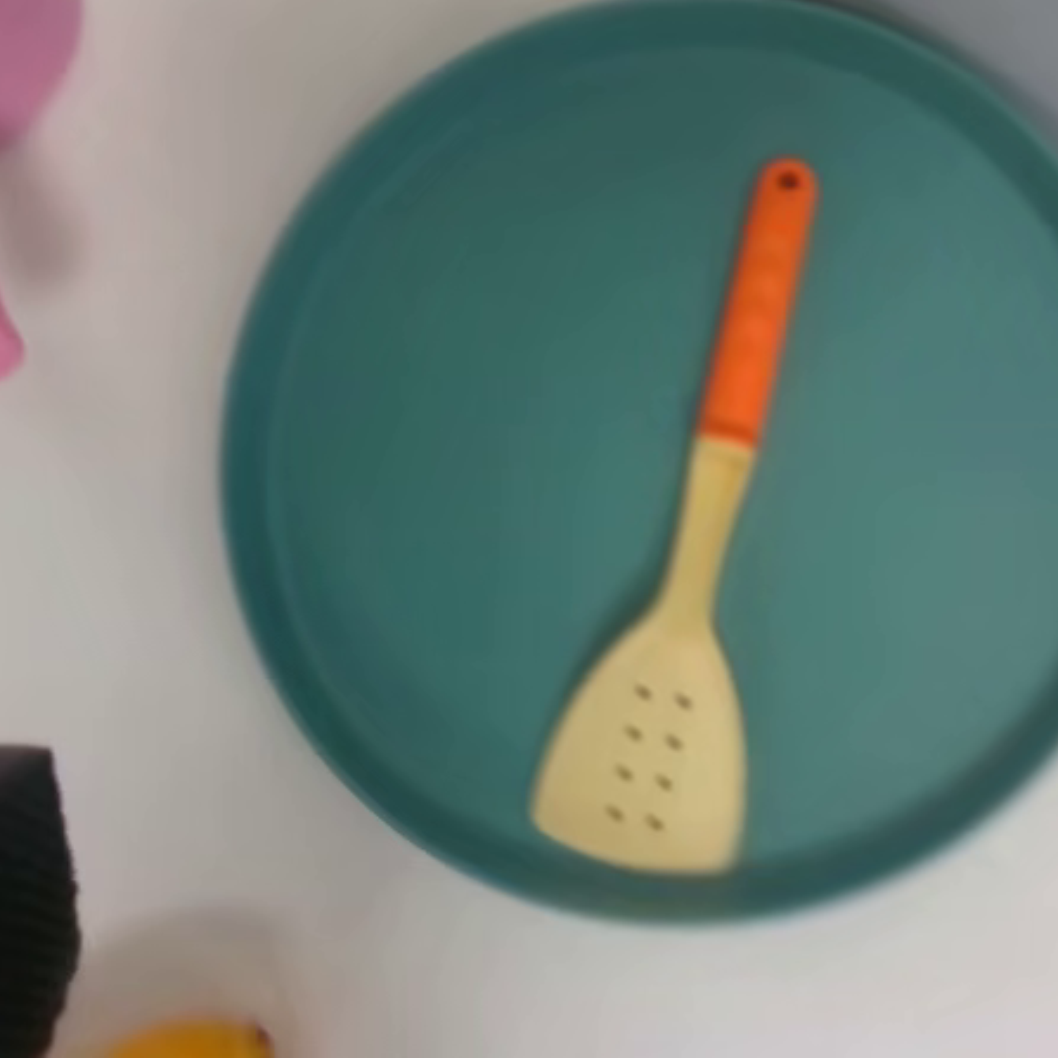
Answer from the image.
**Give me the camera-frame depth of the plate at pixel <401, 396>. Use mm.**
356

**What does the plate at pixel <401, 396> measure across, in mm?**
222

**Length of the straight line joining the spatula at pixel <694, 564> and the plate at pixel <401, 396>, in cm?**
8.5

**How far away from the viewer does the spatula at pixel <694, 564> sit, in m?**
0.341

